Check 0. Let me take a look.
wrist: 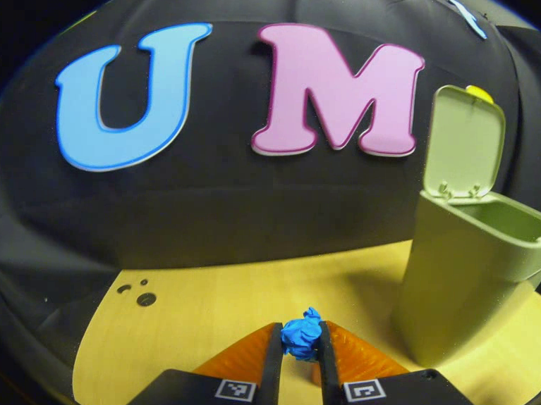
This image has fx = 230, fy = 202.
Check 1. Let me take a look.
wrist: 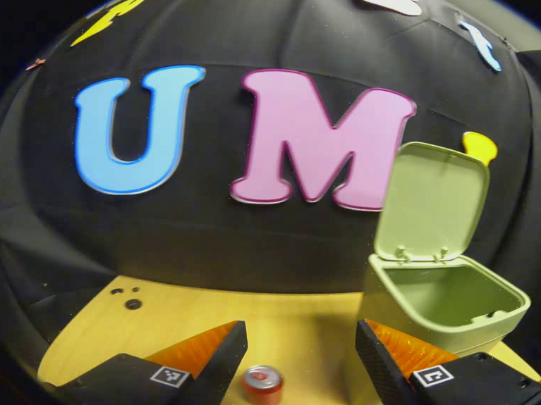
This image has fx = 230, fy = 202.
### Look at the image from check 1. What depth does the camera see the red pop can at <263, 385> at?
About 20.5 centimetres from the camera.

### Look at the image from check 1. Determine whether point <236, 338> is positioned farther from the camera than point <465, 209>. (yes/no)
No

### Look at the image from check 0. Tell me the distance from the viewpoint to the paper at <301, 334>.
10.5 centimetres, roughly.

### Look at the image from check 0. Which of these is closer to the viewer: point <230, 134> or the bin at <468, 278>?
That's the bin at <468, 278>.

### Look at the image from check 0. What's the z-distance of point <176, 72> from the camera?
31.8 centimetres or so.

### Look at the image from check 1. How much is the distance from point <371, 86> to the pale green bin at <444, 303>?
Roughly 50.3 centimetres in a straight line.

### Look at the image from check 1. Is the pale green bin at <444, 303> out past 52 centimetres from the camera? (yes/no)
No

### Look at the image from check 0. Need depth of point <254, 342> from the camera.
It's roughly 9.8 centimetres from the lens.

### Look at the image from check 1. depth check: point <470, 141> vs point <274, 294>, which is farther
Point <274, 294>, by depth.

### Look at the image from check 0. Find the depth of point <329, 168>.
Roughly 43.7 centimetres.

